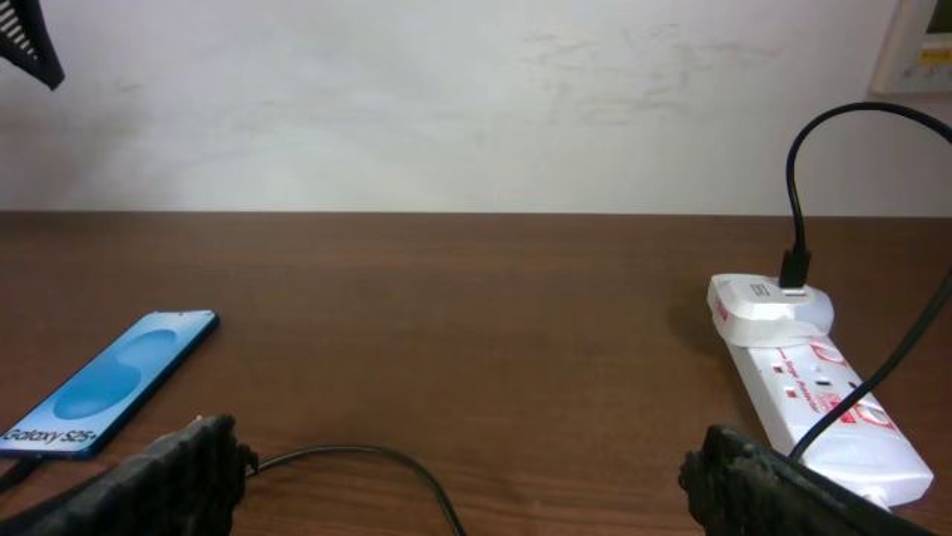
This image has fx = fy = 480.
- Do I correct left or right to get aligned with the phone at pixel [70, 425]?
= left
- How far does the TCP still need to travel forward to reach the level of the phone (cm)?
= 18.0
- What is the remaining forward travel for the fingers to reach the white adapter at pixel [798, 374] (cm)?
= 18.1
- How far should you strafe to line up with the white adapter at pixel [798, 374] (cm)? Use signs: + is right.
= 20.8
